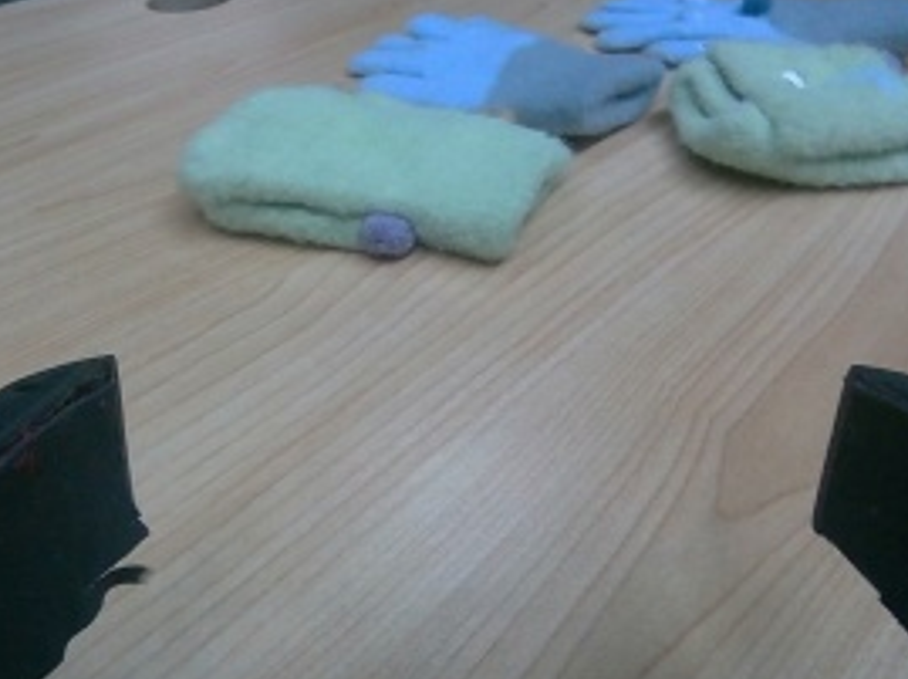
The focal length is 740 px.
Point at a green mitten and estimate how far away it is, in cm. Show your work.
Pixel: (339, 170)
Endpoints: (191, 144), (537, 202)
Size in pixels = √((537 - 191)² + (202 - 144)²) = 351 px
Real size ≈ 10.7 cm
Distance = focal length × real size / size in pixels = 740 × 10.7 / 351 = 22.6 cm
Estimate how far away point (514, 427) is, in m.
0.167
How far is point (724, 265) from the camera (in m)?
0.210
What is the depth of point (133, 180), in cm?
26.2
